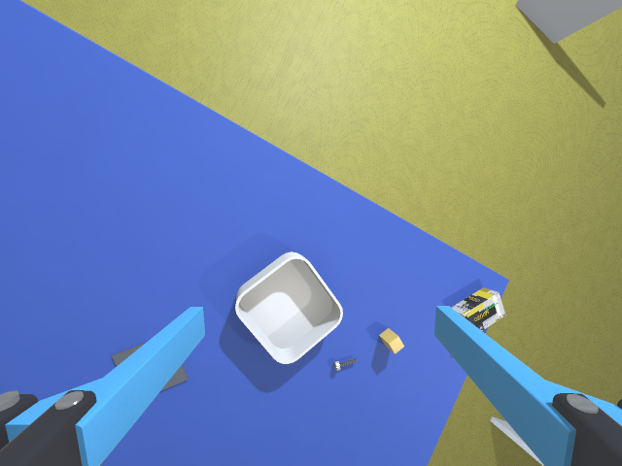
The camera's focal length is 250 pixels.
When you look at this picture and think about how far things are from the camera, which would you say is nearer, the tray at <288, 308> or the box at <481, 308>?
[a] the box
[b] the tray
b
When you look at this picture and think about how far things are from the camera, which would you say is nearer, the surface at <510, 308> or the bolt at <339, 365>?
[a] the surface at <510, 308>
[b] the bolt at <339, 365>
b
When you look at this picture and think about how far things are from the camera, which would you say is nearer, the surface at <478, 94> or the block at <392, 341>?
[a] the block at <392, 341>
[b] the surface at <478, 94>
a
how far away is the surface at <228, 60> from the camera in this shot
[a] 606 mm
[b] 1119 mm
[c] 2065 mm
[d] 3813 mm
b
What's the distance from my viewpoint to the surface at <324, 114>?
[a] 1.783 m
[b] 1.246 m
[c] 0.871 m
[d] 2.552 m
b
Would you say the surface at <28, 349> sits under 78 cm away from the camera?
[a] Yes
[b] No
a
